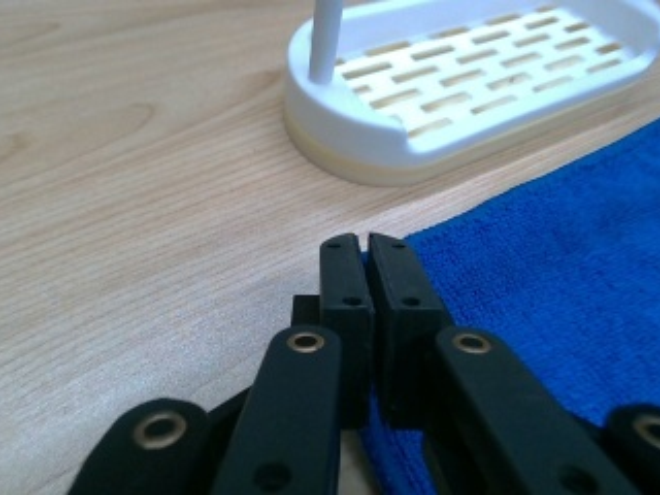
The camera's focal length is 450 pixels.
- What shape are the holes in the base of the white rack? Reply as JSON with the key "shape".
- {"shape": "elongated slots"}
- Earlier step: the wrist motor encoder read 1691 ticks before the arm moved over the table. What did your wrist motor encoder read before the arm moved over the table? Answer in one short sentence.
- The wrist motor encoder read 1691 ticks.
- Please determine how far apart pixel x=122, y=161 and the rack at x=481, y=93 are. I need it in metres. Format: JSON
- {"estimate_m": 0.13}
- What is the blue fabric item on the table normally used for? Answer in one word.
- Wiping
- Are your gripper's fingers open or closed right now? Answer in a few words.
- They are closed.
